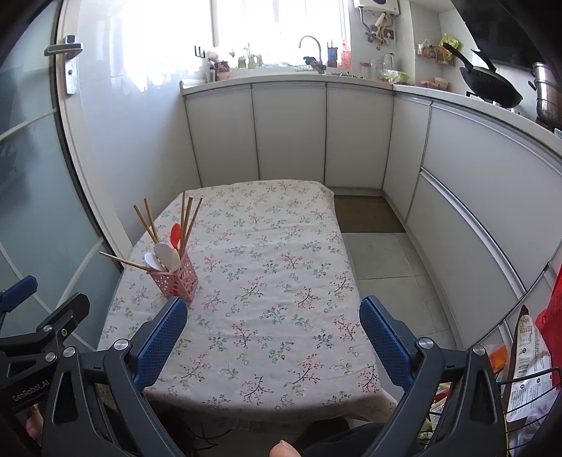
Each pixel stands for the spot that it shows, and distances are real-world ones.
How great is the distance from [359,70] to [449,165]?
1166mm

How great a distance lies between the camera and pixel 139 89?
0.608 metres

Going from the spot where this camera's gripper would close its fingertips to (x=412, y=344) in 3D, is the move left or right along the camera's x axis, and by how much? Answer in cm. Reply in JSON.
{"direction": "right", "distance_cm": 5.5}

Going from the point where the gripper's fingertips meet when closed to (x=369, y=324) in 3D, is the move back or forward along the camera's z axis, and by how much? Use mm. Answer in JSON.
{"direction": "back", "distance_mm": 34}

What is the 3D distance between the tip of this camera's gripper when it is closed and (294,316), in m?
0.305

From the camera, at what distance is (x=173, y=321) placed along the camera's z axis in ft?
0.309

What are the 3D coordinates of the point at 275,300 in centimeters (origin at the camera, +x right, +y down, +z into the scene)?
(0.1, 13.2, 44.0)

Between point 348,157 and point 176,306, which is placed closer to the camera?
point 176,306

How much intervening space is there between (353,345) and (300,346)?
10.0 cm

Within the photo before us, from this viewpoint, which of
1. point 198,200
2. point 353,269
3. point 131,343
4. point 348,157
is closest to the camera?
point 131,343

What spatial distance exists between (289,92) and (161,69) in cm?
68.3

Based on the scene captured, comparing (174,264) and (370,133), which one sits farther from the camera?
(370,133)

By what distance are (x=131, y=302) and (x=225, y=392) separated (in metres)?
0.322

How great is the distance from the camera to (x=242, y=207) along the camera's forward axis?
0.723 metres

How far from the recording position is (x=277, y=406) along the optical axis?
10.75 inches

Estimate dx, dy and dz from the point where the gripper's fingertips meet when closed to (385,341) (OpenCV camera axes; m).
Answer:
(0.048, 0.009, -0.051)

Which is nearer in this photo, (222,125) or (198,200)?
(198,200)

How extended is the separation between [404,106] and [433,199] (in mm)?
521

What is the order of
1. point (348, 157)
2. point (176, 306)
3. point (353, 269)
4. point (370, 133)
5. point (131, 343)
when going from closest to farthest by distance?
point (131, 343) < point (176, 306) < point (353, 269) < point (370, 133) < point (348, 157)

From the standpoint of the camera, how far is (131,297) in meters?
0.442

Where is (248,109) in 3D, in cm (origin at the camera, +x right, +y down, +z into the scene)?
(-14.5, -70.5, 102.9)

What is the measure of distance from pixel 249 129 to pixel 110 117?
0.771m

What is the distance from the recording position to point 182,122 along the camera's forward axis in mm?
1018

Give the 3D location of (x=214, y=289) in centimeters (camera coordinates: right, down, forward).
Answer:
(-13.6, 11.7, 46.8)

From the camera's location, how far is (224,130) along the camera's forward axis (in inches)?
43.92

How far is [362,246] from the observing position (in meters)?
1.004

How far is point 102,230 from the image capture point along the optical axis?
0.429m
